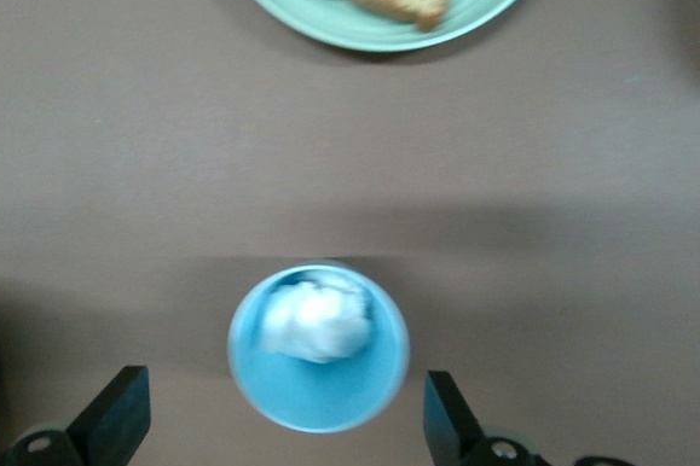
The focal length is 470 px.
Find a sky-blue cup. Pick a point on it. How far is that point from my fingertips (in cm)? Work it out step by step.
Where the fingertips would meet: pixel (287, 395), depth ≈ 16.4 cm
Sky-blue cup: pixel (354, 389), depth ≈ 23.2 cm
Forward = object depth - fingertip depth = 23.2 - 16.4 = 6.8 cm
Right of the fingertips ≈ 2.9 cm
Down from the fingertips ≈ 2.2 cm
Total distance = sqrt(forward^2 + right^2 + down^2) = sqrt(6.8^2 + 2.9^2 + 2.2^2) = 7.7 cm
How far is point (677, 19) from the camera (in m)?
0.266
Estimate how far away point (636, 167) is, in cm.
27.3
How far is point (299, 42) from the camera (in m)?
0.275
